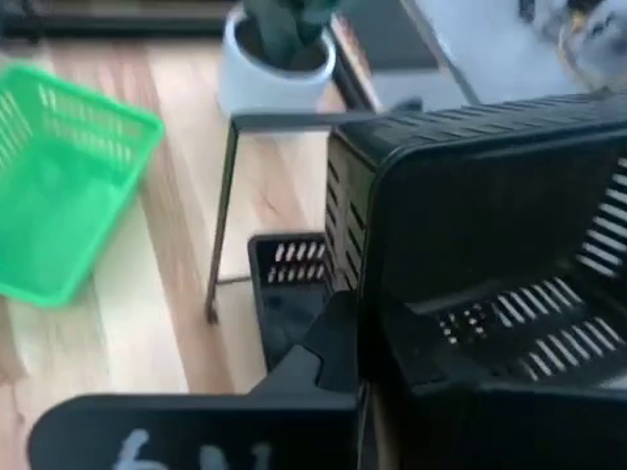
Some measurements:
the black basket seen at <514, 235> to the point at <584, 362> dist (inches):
2.3
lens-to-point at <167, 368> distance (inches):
11.2
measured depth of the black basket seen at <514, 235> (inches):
7.3
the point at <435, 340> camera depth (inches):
3.0
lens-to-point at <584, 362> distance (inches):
6.8
